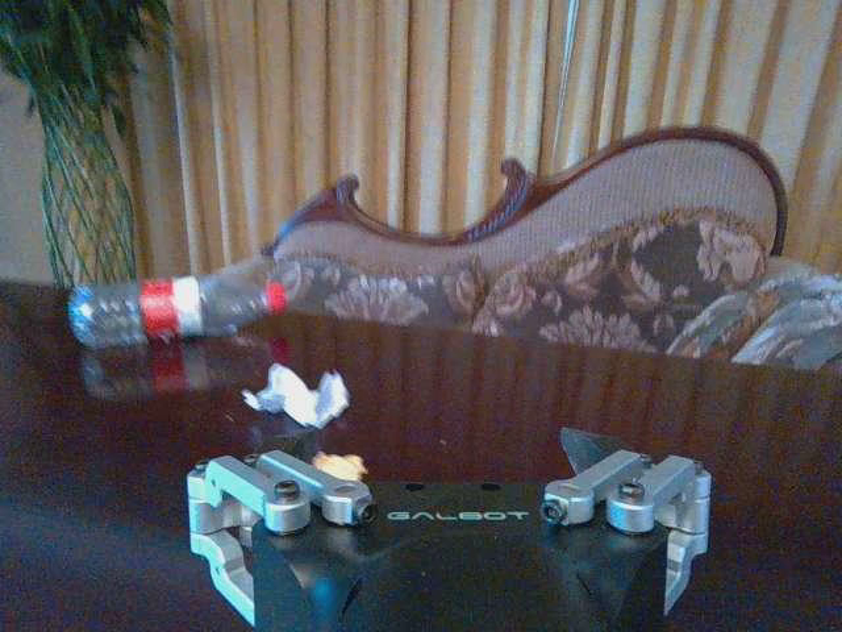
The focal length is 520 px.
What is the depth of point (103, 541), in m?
0.28
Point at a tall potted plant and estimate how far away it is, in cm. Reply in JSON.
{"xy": [66, 46], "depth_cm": 171.0}
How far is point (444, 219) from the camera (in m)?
2.30
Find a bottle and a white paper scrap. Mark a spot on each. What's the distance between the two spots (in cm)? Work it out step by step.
Bottle: at (215, 303), depth ≈ 54.5 cm
White paper scrap: at (284, 394), depth ≈ 39.8 cm
Gap in the image plane ≈ 13.5 cm
Depth gap = 54.5 - 39.8 = 14.7 cm
Distance = sqrt(gap in the image plane^2 + depth gap^2) = sqrt(13.5^2 + 14.7^2) = 20.0 cm
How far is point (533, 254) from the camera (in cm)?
161.4
